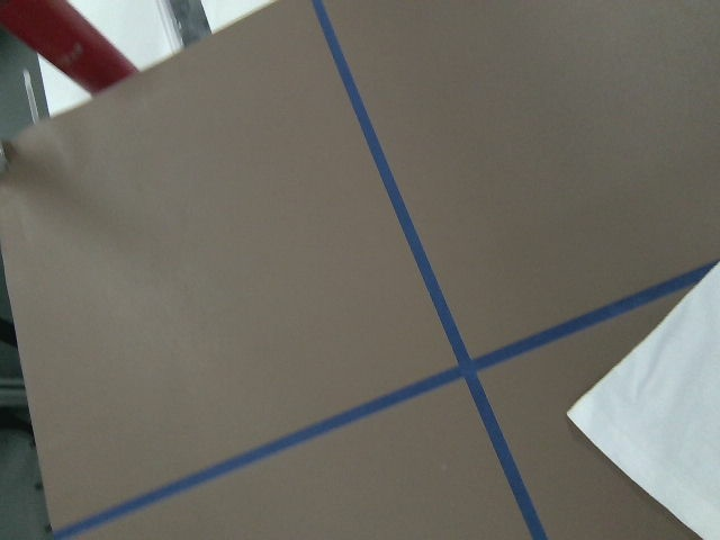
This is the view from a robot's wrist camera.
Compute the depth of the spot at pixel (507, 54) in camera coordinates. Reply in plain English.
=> The depth of the spot at pixel (507, 54) is 46.3 cm.
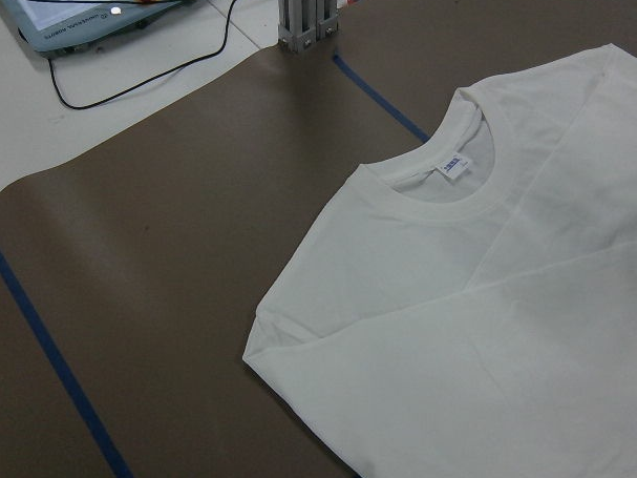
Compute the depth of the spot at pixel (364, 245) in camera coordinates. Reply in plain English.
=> The depth of the spot at pixel (364, 245) is 44.7 cm.
